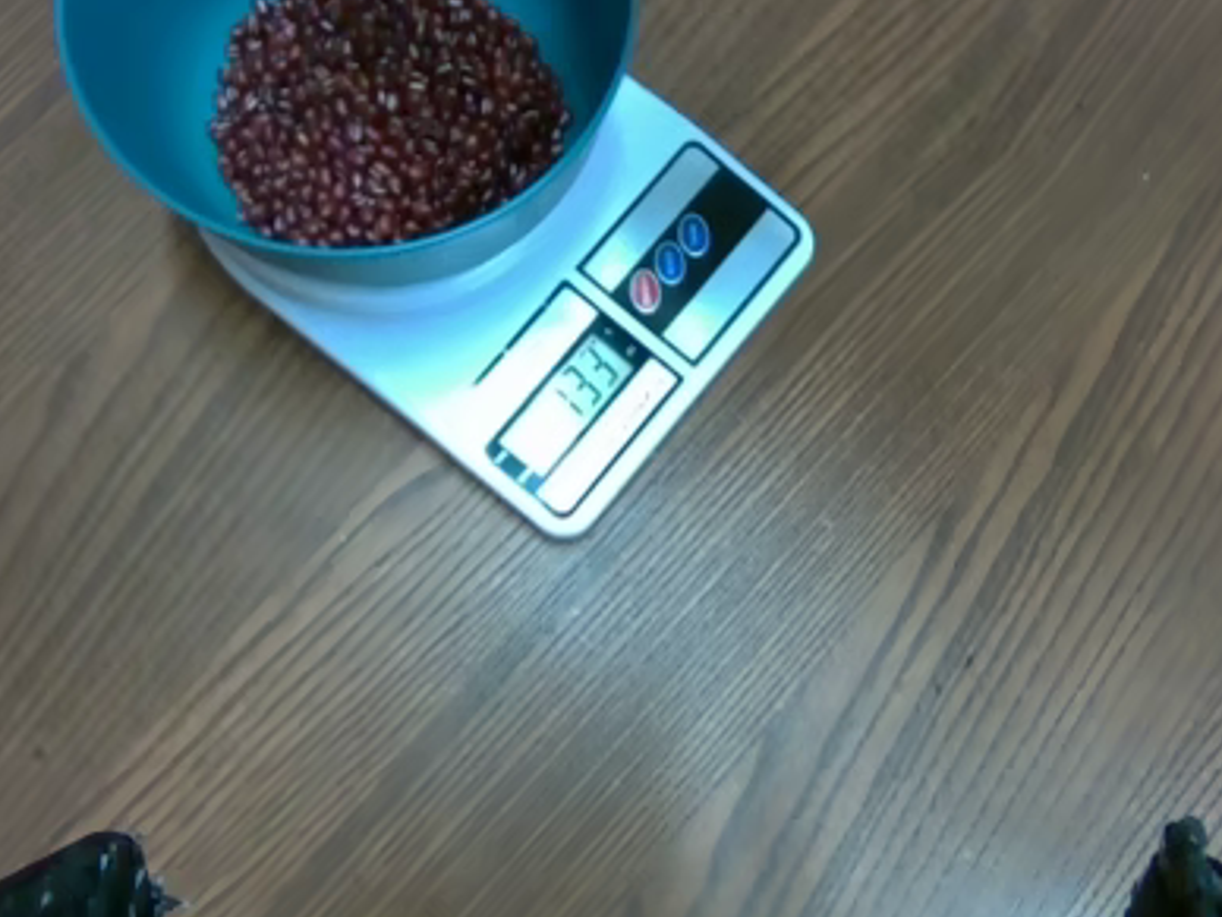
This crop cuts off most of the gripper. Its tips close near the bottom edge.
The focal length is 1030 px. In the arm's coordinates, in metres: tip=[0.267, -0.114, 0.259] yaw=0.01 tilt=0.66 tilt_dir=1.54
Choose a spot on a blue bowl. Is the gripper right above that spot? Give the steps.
Blue bowl: pixel (121, 105)
Where the gripper would land: (624, 782)
Offset right in the image ≈ -0.152 m
Offset up in the image ≈ 0.195 m
Image right, in the arm's axes = (cos(yaw), sin(yaw)) = (cos(0.01), sin(0.01)) = (1.000, 0.010)
Image up, in the arm's axes = (-sin(yaw), cos(yaw)) = (-0.010, 1.000)
Move = offset right × image right + offset up × image up = -0.152 × (1.000, 0.010) + 0.195 × (-0.010, 1.000) = (-0.154, 0.193) m
New position = tip + move = (0.267, -0.114) + (-0.154, 0.193) = (0.113, 0.079) m
Distance to move = √((-0.154)² + 0.193²) = 0.247 m
Lined up (within 0.02 m)? 0.247 ≥ 0.02, so no
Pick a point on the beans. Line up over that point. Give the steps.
Beans: pixel (385, 105)
Where the gripper would land: (624, 782)
Offset right in the image ≈ -0.084 m
Offset up in the image ≈ 0.219 m
Image right, in the arm's axes = (cos(yaw), sin(yaw)) = (cos(0.01), sin(0.01)) = (1.000, 0.010)
Image up, in the arm's axes = (-sin(yaw), cos(yaw)) = (-0.010, 1.000)
Move = offset right × image right + offset up × image up = -0.084 × (1.000, 0.010) + 0.219 × (-0.010, 1.000) = (-0.086, 0.218) m
New position = tip + move = (0.267, -0.114) + (-0.086, 0.218) = (0.181, 0.104) m
Distance to move = √((-0.086)² + 0.218²) = 0.234 m
Lined up to begin with (within 0.02 m)? 0.234 ≥ 0.02, so no
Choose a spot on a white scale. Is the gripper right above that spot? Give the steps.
White scale: pixel (716, 291)
Where the gripper would land: (624, 782)
Offset right in the image ≈ 0.031 m
Offset up in the image ≈ 0.176 m
Image right, in the arm's axes = (cos(yaw), sin(yaw)) = (cos(0.01), sin(0.01)) = (1.000, 0.010)
Image up, in the arm's axes = (-sin(yaw), cos(yaw)) = (-0.010, 1.000)
Move = offset right × image right + offset up × image up = 0.031 × (1.000, 0.010) + 0.176 × (-0.010, 1.000) = (0.029, 0.176) m
New position = tip + move = (0.267, -0.114) + (0.029, 0.176) = (0.296, 0.062) m
Distance to move = √(0.029² + 0.176²) = 0.178 m
Lined up (within 0.02 m)? 0.178 ≥ 0.02, so no
